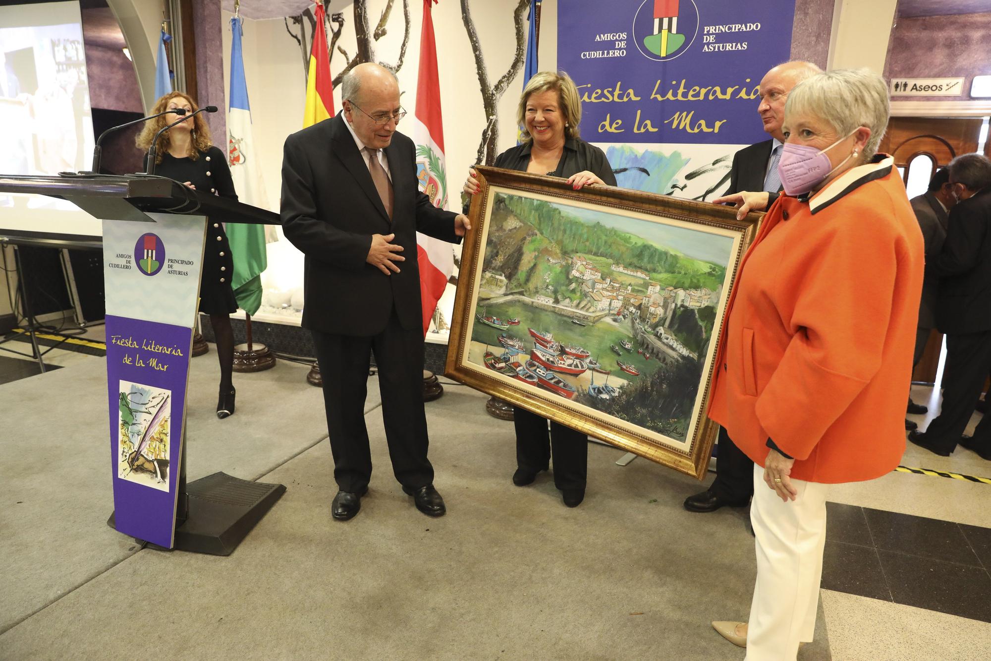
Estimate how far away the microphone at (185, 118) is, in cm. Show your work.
Edge pixels: (146, 173), (214, 106)
True span parallel to the image plane ~ 31.7 cm
Apparent span = sqrt((214 - 146)**2 + (173 - 106)**2) = 95 px
Focal length ~ 620 px
Depth = focal length * true span / apparent span = 620 * 31.7 / 95 = 206.9 cm
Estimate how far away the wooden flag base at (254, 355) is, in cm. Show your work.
Edge pixels: (233, 359), (275, 359)
True span parallel to the image plane ~ 30.9 cm
Apparent span = 275 - 233 = 42 px
Depth = focal length * true span / apparent span = 620 * 30.9 / 42 = 456.1 cm
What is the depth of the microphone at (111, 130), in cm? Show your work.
Edge pixels: (94, 147), (193, 114)
True span parallel to the image plane ~ 33.4 cm
Apparent span = sqrt((193 - 94)**2 + (147 - 114)**2) = 104 px
Depth = focal length * true span / apparent span = 620 * 33.4 / 104 = 199.1 cm
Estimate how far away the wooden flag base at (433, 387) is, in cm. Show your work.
Edge pixels: (428, 370), (428, 402)
True span parallel to the image plane ~ 21.1 cm
Apparent span = 402 - 370 = 32 px
Depth = focal length * true span / apparent span = 620 * 21.1 / 32 = 408.8 cm
